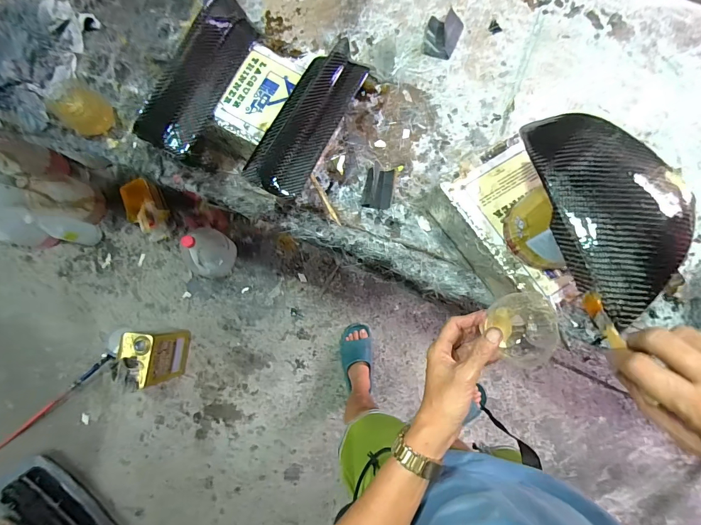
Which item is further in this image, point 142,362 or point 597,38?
point 142,362

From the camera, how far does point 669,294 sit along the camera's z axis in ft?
1.90

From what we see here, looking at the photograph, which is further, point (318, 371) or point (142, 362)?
point (318, 371)

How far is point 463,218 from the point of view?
0.52m

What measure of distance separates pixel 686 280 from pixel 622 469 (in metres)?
0.99

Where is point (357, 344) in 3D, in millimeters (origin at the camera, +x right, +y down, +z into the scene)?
(25, 287, 1261)

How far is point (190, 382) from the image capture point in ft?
4.25

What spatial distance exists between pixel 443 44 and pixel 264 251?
0.93 meters

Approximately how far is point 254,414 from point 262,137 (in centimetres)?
104.4

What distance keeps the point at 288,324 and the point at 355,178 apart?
2.639 feet

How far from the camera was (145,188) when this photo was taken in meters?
1.26

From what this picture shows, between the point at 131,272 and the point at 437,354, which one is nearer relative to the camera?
the point at 437,354

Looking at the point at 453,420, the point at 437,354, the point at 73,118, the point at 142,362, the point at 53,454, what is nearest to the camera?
the point at 453,420

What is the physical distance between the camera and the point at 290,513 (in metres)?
1.22

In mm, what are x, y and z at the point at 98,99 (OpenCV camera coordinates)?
(-463, -299, 663)

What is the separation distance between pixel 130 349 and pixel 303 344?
0.54 m

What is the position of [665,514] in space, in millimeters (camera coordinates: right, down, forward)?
(1030, 823, 1180)

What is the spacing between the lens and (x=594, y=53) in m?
0.65

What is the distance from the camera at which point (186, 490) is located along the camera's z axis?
1.26 meters

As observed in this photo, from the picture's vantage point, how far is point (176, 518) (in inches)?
49.16

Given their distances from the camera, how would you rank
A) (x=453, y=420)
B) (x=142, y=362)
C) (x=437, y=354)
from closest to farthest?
(x=453, y=420) < (x=437, y=354) < (x=142, y=362)

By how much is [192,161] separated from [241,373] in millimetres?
887

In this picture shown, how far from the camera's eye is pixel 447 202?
0.53 m
